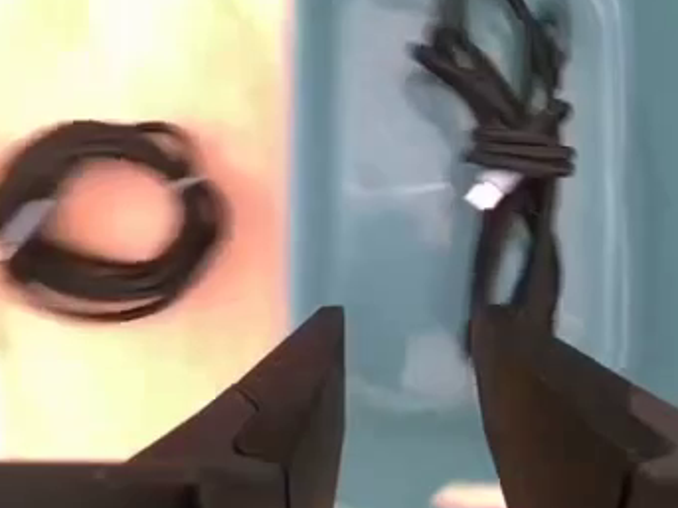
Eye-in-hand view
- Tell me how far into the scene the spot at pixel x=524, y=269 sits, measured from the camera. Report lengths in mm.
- About 221 millimeters from the camera.
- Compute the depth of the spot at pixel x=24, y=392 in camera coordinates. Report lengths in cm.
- It's roughly 24.7 centimeters from the lens.
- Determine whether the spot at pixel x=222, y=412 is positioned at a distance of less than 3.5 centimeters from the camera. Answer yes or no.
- No
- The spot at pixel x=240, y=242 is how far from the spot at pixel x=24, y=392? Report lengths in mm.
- Straight line: 100 millimeters.
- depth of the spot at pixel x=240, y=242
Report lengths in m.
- Depth: 0.246 meters.
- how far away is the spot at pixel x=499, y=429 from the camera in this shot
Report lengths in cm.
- The camera is 9.3 centimeters from the spot at pixel x=499, y=429.
